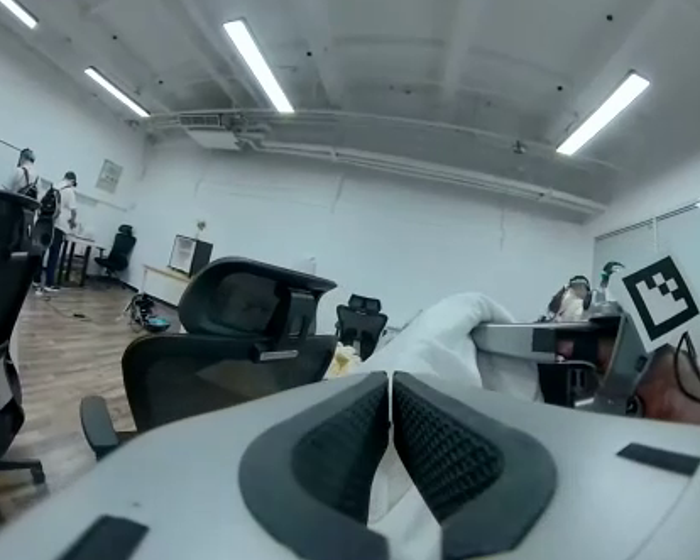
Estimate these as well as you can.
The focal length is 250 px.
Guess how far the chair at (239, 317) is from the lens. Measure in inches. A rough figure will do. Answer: Estimated at 19 inches.
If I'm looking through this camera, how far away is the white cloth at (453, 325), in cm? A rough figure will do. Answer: Looks like 21 centimeters.
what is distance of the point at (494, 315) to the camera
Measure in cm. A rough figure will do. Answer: Roughly 22 centimeters from the viewpoint.
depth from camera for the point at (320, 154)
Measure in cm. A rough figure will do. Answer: 332 centimeters or so.
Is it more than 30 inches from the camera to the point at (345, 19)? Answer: Yes.
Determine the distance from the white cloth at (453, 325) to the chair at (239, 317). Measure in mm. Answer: Estimated: 409 millimeters.
